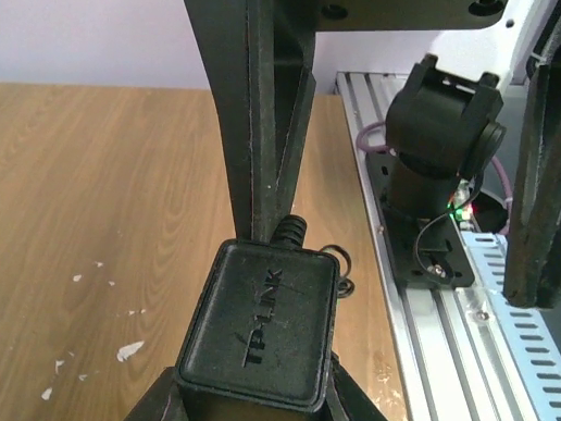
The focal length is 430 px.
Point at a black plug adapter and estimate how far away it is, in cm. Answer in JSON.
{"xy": [254, 360], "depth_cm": 7.4}
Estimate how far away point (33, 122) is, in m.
0.55
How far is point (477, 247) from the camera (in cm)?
41.2
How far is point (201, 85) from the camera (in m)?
0.66
